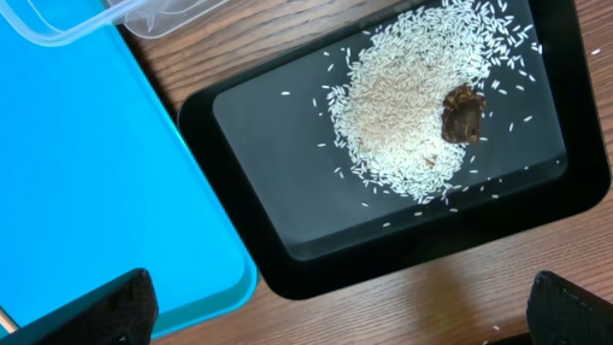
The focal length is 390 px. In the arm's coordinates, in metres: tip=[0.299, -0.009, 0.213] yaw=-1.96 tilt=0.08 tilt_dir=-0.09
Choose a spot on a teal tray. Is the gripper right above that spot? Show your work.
Teal tray: at (66, 150)
Spot straight below the gripper: (348, 95)
Offset right in the image ≈ -0.239 m
Offset up in the image ≈ -0.049 m
Image right, in the arm's axes = (cos(yaw), sin(yaw)) = (cos(-1.96), sin(-1.96)) = (-0.379, -0.925)
Image up, in the arm's axes = (-sin(yaw), cos(yaw)) = (0.925, -0.379)
Move = offset right * image right + offset up * image up = -0.239 * (-0.379, -0.925) + (-0.049) * (0.925, -0.379) = (0.045, 0.240) m
Goal = tip + move = (0.299, -0.009) + (0.045, 0.240) = (0.344, 0.231) m
Length of the move = sqrt(0.045^2 + 0.240^2) = 0.244 m
Lined up (within 0.02 m)? 0.244 >= 0.02, so no
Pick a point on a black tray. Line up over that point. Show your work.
Black tray: at (295, 270)
Spot straight below the gripper: (348, 95)
Offset right in the image ≈ -0.046 m
Offset up in the image ≈ -0.157 m
Image right, in the arm's axes = (cos(yaw), sin(yaw)) = (cos(-1.96), sin(-1.96)) = (-0.379, -0.925)
Image up, in the arm's axes = (-sin(yaw), cos(yaw)) = (0.925, -0.379)
Move = offset right * image right + offset up * image up = -0.046 * (-0.379, -0.925) + (-0.157) * (0.925, -0.379) = (-0.128, 0.102) m
Goal = tip + move = (0.299, -0.009) + (-0.128, 0.102) = (0.171, 0.093) m
Length of the move = sqrt((-0.128)^2 + 0.102^2) = 0.164 m
Lined up before the move (within 0.02 m)? 0.164 >= 0.02, so no
